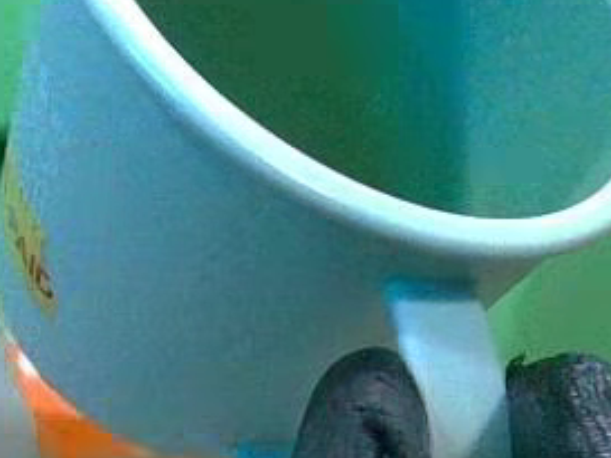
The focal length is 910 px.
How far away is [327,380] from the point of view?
89mm

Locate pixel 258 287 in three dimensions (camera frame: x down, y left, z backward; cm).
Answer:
(0.7, 0.5, -10.1)

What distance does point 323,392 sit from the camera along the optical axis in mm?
87

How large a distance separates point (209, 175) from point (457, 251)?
2.6 centimetres

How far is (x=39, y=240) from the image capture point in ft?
0.410

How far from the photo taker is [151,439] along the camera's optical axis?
0.442 feet

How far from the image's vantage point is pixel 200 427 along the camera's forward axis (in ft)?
0.421

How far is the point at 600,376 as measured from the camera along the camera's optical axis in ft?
0.266

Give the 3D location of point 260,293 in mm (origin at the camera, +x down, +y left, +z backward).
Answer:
(7, 5, -102)

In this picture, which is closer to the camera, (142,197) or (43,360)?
(142,197)

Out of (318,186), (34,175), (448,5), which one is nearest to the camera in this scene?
(318,186)

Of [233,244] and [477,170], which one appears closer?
[233,244]

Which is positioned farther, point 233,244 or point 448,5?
point 448,5

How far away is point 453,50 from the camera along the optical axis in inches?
6.06

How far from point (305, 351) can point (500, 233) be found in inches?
1.17

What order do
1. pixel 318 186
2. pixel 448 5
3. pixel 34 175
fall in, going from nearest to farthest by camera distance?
pixel 318 186, pixel 34 175, pixel 448 5

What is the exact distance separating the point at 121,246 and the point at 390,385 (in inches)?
1.65

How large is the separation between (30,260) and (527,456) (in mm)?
79

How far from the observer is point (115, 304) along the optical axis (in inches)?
4.66

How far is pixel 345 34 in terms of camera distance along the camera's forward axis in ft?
0.524

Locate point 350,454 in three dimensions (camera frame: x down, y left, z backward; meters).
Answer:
(0.018, -0.004, -0.072)
